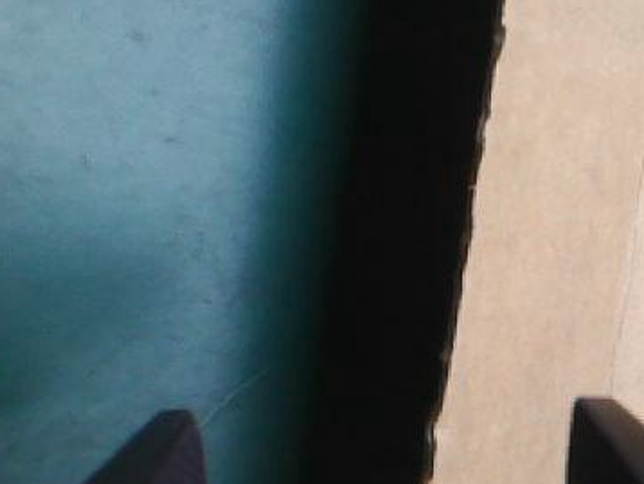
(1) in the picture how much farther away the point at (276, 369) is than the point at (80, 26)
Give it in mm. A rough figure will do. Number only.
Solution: 33
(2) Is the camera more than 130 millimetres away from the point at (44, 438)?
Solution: Yep.
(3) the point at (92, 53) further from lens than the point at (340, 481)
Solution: Nope.
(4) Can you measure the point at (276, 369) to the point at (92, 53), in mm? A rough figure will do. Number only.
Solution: 72
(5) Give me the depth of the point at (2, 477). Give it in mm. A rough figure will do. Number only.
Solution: 155
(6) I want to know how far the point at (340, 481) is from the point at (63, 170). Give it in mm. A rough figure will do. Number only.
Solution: 91
